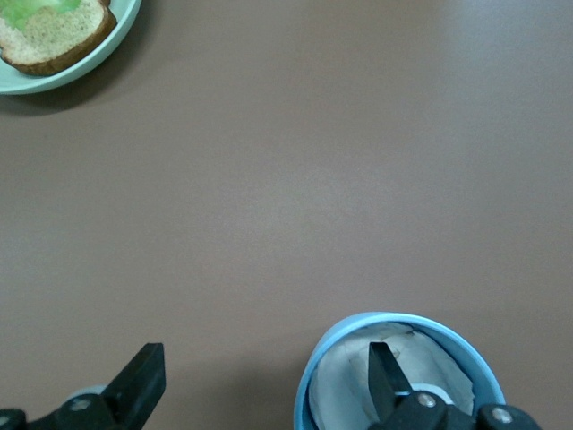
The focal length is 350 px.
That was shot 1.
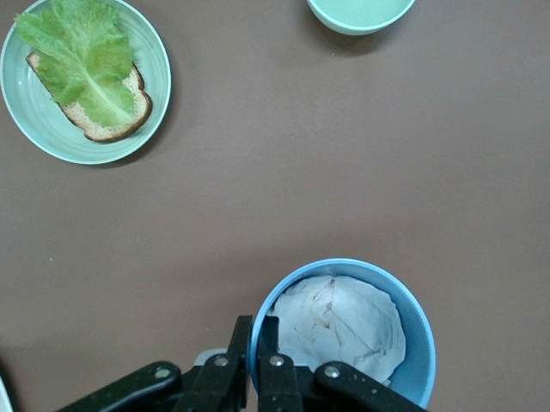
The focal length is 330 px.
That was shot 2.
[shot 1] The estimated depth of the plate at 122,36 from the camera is 26 cm.
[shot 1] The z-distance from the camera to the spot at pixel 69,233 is 26 cm.
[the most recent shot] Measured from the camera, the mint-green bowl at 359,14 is 38 cm away.
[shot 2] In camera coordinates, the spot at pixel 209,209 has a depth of 43 cm.
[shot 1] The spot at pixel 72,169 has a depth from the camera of 27 cm.
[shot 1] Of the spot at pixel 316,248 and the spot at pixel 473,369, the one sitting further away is the spot at pixel 316,248.
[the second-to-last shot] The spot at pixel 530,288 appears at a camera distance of 23 cm.
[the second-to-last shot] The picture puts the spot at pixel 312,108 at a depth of 26 cm.
